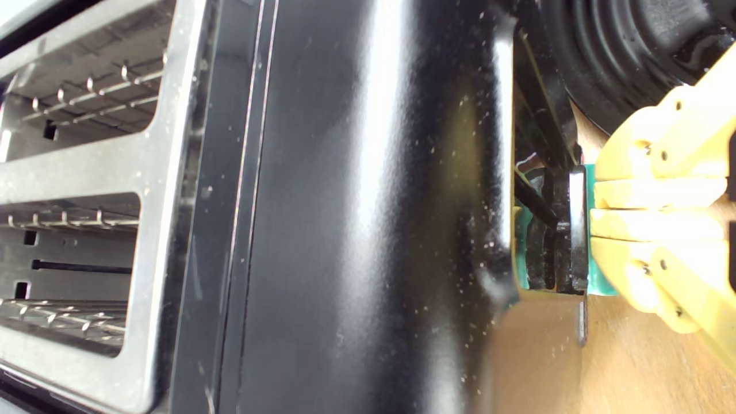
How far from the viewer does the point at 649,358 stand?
23.9 cm

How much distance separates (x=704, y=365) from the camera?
225 mm

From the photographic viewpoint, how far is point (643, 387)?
0.238 metres

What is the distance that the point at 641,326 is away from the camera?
24.4cm

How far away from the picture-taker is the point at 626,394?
241 millimetres
